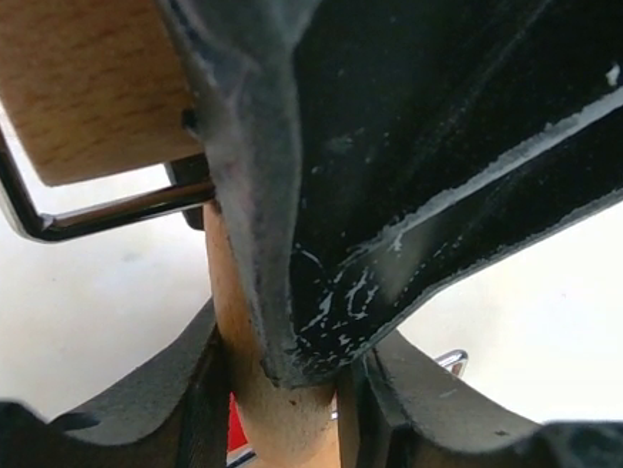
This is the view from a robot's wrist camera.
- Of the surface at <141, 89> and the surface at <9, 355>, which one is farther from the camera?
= surface at <9, 355>
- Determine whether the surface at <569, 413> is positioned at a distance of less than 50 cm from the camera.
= yes
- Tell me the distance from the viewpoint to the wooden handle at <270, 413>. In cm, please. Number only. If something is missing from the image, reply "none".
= 12.2
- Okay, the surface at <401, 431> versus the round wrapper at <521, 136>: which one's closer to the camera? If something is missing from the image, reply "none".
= none
